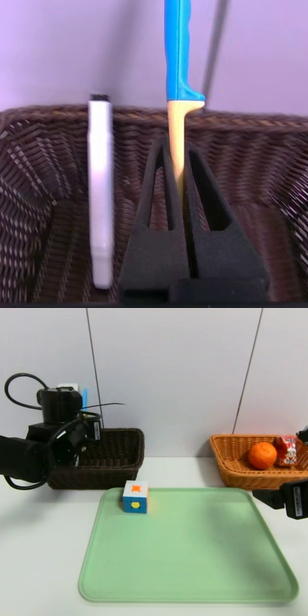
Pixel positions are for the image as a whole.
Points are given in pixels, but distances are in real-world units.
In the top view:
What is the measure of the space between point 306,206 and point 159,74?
0.17m

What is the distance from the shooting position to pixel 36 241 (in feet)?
0.79

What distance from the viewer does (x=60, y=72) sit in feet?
0.66

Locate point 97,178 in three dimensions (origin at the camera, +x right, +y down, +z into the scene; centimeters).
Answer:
(-4.1, 1.8, 20.1)

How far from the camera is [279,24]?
16.3 cm

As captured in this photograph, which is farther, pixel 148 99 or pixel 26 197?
pixel 26 197

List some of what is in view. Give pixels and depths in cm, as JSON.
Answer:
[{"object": "white marker", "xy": [101, 188], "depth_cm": 20.2}, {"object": "spoon", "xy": [177, 76], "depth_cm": 9.8}]

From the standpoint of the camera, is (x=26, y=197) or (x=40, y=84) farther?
(x=26, y=197)

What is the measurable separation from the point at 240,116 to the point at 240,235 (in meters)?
0.16

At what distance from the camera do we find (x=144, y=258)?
2.63 inches

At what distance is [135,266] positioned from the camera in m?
0.07

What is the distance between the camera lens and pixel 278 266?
0.24m

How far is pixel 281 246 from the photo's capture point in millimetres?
247

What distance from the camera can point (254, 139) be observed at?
0.22 meters

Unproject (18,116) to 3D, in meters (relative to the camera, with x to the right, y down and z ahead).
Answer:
(-0.107, -0.030, 0.217)

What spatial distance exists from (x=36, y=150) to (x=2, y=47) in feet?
0.28

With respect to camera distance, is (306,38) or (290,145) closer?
(306,38)

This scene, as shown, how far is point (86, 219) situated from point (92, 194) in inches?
2.73
